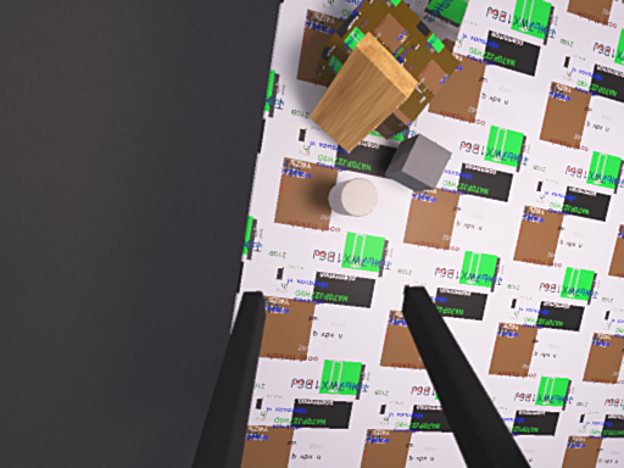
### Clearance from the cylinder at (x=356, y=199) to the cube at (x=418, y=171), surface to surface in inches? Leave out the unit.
1.4

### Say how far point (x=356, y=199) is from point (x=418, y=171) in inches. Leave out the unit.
2.9

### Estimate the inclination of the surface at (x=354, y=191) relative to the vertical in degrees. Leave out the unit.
90

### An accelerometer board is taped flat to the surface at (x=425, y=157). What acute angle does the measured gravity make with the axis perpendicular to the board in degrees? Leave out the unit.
0

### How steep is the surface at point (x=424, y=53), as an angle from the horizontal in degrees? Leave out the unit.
0

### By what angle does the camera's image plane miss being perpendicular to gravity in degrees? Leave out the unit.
11

